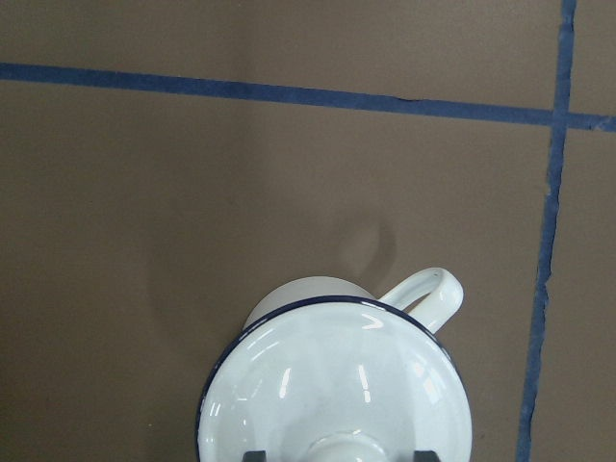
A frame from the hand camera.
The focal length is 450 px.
Query: Please tell me whether point (x=38, y=114) or point (x=441, y=286) is farther from the camera.
Result: Of point (x=38, y=114) and point (x=441, y=286), the one sitting further away is point (x=38, y=114).
Query: What distance separates point (x=345, y=166) from the camera?
Result: The range from the camera to point (x=345, y=166) is 10.5 inches.
Query: Tell me how far into the scene point (x=465, y=35) sits, measured from the camera.
Result: Point (x=465, y=35) is at a depth of 10.5 inches.
Query: Say the depth of point (x=244, y=388).
Result: From where the picture was taken, point (x=244, y=388) is about 6.5 inches away.
Query: How far do you reckon point (x=465, y=35) is from point (x=66, y=426)?
Result: The direct distance between point (x=465, y=35) and point (x=66, y=426) works out to 13.1 inches.
Query: Let me know the depth of point (x=66, y=426).
Result: The depth at point (x=66, y=426) is 10.5 inches.
Query: Give me the depth of point (x=600, y=98).
Result: From the viewpoint of this photo, point (x=600, y=98) is 10.7 inches away.
Query: how far apart point (x=441, y=286) and point (x=345, y=166)
Result: The distance from point (x=441, y=286) to point (x=345, y=166) is 3.8 inches.
